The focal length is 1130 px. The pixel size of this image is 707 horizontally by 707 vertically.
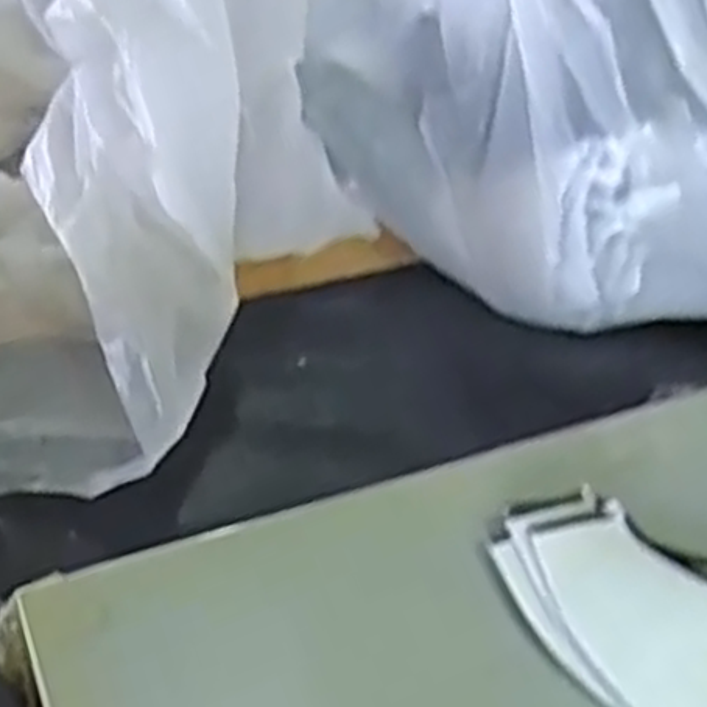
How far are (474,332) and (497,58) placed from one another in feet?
0.382

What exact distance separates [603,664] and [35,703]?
17.9cm

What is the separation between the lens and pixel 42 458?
413mm

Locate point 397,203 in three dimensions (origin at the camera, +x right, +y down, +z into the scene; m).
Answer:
(0.019, -0.068, 0.511)

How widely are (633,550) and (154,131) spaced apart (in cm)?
22.9

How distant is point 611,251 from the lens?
0.454m

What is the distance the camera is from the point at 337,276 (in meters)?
0.511

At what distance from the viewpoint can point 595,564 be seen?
39.9cm

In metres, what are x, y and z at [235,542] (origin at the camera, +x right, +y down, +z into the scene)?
(-0.041, 0.064, 0.391)

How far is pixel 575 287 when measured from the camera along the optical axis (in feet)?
1.544

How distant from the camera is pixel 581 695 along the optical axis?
37.8 centimetres

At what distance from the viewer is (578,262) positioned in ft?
1.516

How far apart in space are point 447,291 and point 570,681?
187 mm

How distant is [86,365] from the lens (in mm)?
435

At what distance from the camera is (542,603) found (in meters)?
0.389

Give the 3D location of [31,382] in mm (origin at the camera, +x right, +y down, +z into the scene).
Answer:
(-124, 12, 427)
